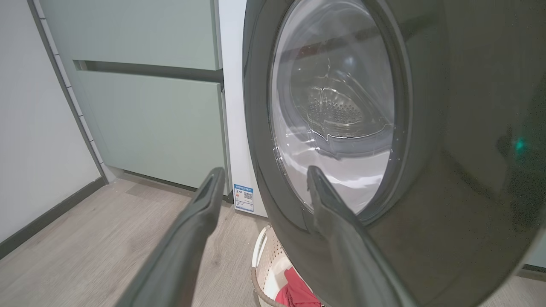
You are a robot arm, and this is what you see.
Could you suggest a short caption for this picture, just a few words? Gripper facing an open washing machine
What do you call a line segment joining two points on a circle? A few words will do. A chord
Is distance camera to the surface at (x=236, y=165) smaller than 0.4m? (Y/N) N.
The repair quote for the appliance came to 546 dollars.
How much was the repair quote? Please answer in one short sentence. The repair quote was 546 dollars.
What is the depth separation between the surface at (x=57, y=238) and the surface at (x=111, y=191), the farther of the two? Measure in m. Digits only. 0.205
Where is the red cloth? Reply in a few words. Inside the basket
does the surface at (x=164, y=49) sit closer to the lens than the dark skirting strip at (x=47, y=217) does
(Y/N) Y.
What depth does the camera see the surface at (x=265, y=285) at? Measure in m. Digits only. 0.531
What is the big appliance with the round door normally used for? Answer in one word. Laundry
